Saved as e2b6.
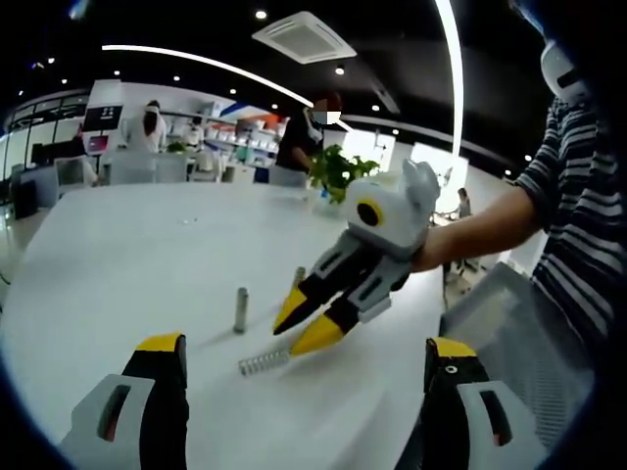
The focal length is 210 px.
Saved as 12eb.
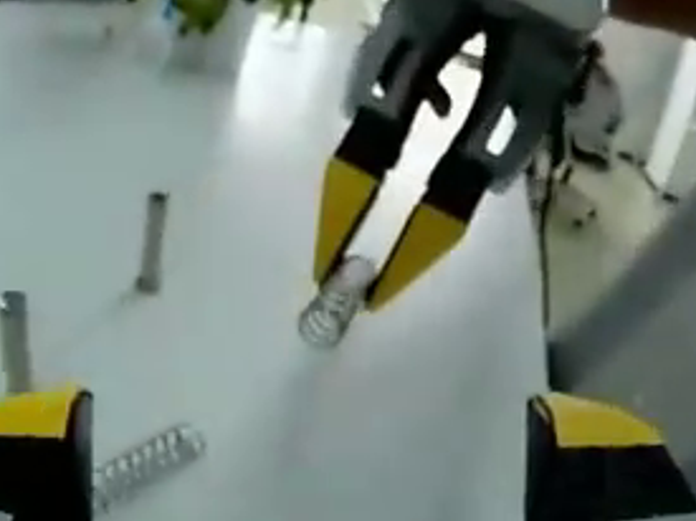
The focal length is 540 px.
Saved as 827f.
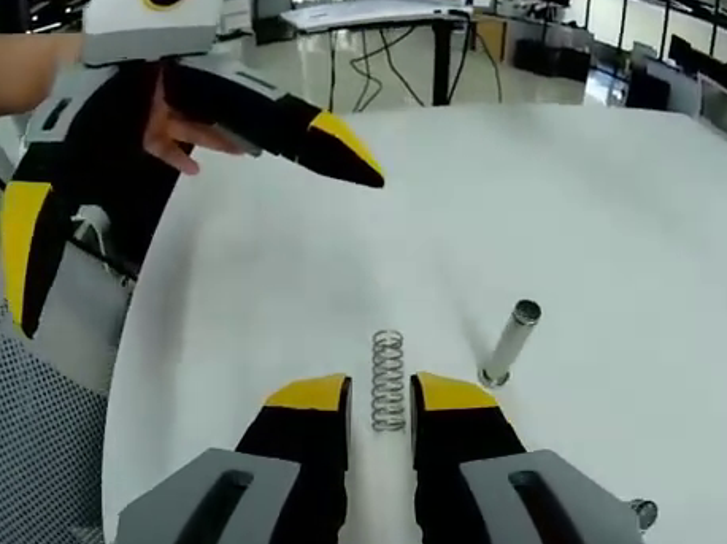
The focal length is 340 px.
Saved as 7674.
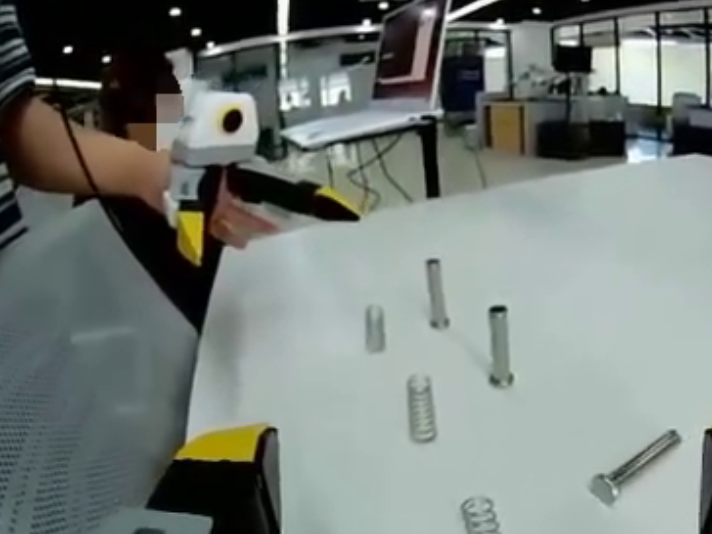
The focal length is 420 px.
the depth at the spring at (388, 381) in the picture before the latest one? 0.159 metres
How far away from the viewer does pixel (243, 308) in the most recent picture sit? 0.448 metres
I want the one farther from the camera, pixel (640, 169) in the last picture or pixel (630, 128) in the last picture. Pixel (630, 128) in the last picture
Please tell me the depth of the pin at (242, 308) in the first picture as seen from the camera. 0.199 metres
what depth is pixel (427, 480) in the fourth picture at 0.201 metres
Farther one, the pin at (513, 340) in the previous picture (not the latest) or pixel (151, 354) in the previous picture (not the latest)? Pixel (151, 354) in the previous picture (not the latest)
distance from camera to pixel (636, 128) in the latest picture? 4.105 metres
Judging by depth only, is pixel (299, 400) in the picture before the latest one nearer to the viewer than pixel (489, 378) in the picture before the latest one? Yes
